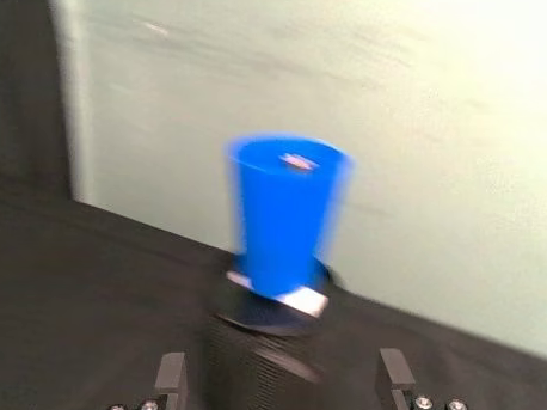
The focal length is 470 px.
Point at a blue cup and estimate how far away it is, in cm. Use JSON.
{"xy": [290, 177], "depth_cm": 22.7}
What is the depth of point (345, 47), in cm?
65.4
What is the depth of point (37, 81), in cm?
83.2
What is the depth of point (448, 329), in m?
0.409
